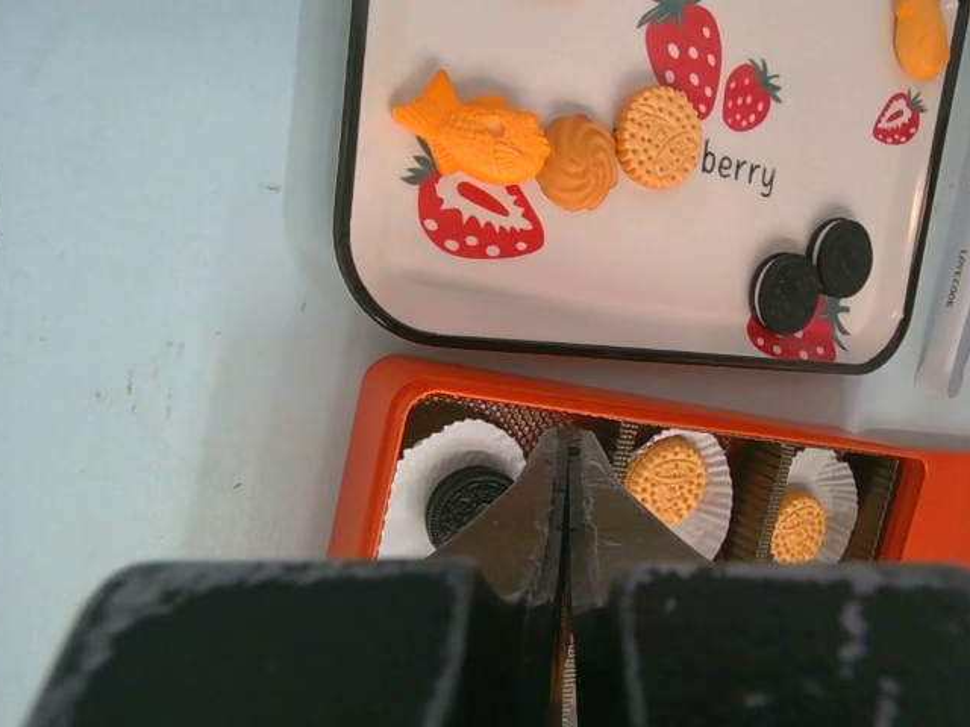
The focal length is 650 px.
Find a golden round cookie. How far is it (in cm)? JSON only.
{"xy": [660, 124], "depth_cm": 30.6}
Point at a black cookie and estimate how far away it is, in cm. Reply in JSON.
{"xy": [784, 280], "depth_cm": 36.2}
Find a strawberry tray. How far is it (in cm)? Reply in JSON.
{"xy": [481, 268], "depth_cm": 28.7}
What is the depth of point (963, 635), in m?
0.031
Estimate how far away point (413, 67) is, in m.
0.257
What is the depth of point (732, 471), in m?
0.367
